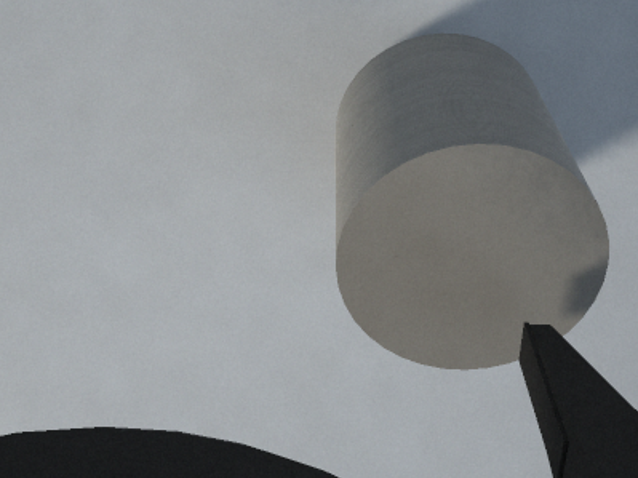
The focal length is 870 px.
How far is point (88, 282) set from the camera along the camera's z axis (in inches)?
8.29

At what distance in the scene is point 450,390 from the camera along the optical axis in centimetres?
22.7

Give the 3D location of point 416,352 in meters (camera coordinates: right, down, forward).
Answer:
(0.017, 0.020, 0.155)

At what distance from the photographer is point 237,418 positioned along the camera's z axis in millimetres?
234

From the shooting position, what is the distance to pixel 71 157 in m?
0.192

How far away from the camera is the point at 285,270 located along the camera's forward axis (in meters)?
0.208

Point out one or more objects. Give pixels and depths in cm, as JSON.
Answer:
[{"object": "cylinder", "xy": [459, 207], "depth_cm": 13.9}]

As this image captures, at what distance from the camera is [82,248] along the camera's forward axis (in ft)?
0.674

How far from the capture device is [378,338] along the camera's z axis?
6.03 inches

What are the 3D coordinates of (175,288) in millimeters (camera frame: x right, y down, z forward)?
(-35, 12, 211)

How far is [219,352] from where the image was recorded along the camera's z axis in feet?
0.727
